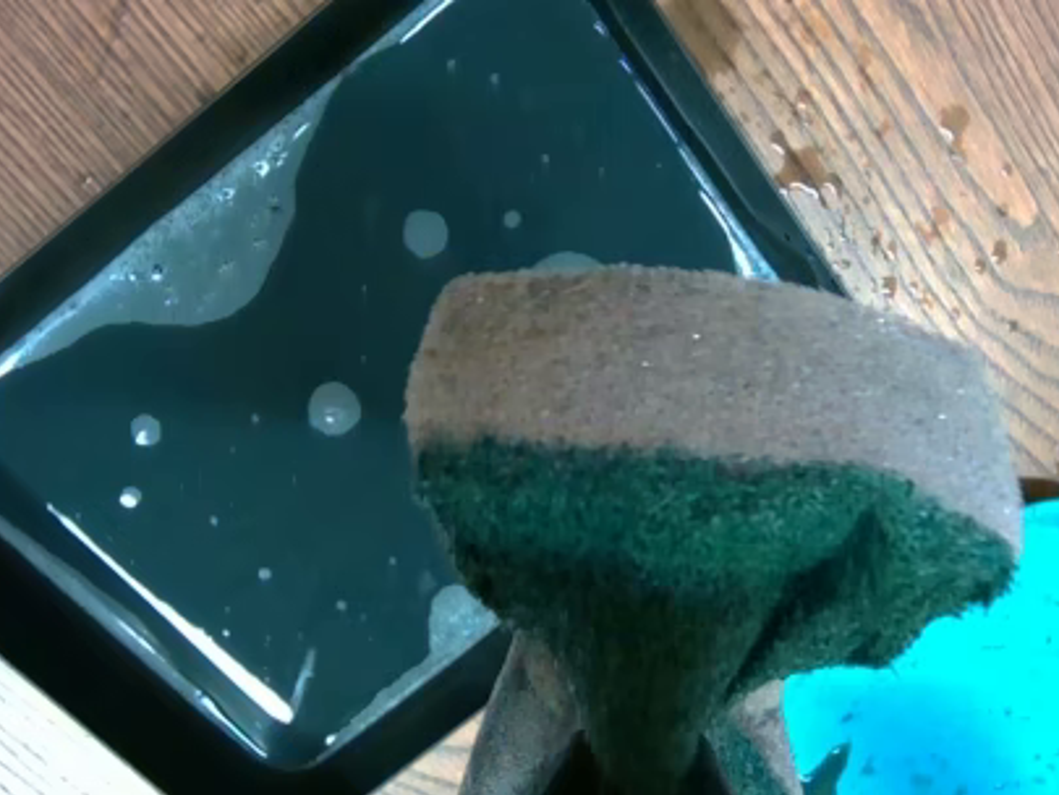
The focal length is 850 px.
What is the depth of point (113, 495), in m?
0.277
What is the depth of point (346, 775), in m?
0.301
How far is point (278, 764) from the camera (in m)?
0.308
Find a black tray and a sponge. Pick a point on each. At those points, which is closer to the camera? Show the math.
Black tray: pixel (176, 545), depth ≈ 28.5 cm
Sponge: pixel (717, 482), depth ≈ 6.6 cm
Depths: 6.6 < 28.5
Closer: sponge
